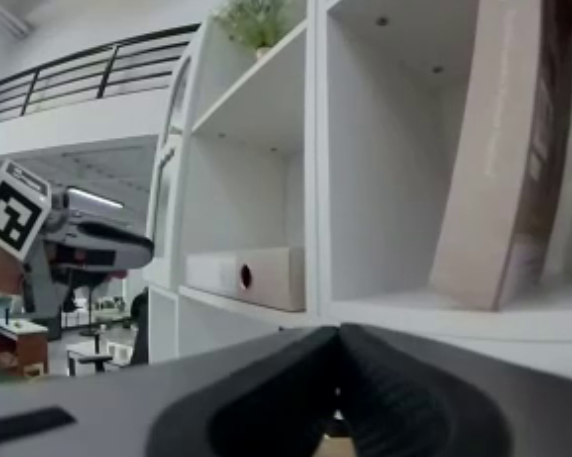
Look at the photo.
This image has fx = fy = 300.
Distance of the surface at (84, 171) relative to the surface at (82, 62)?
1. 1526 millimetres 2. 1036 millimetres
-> 1. 1526 millimetres
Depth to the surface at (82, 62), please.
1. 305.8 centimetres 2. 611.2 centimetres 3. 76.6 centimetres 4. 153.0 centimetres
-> 1. 305.8 centimetres
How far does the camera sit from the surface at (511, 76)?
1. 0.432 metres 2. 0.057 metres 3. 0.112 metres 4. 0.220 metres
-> 3. 0.112 metres
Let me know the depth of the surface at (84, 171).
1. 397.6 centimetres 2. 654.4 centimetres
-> 1. 397.6 centimetres
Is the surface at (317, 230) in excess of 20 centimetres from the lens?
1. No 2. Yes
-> 2. Yes
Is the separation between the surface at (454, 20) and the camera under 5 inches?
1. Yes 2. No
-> 2. No
